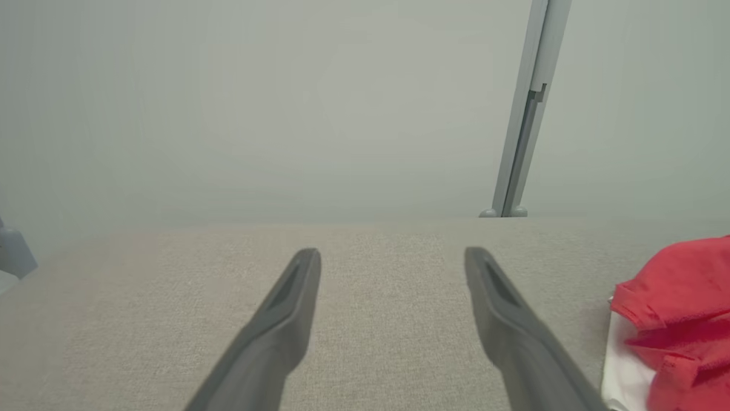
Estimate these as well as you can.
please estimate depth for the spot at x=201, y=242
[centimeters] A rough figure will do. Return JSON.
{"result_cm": 42}
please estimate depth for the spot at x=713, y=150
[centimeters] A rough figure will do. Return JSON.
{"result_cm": 73}
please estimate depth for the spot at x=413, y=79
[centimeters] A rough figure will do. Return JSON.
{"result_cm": 65}
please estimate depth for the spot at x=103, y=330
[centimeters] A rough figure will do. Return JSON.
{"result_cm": 29}
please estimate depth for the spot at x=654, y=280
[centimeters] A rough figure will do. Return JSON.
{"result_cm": 24}
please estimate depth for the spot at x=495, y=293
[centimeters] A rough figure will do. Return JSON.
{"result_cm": 8}
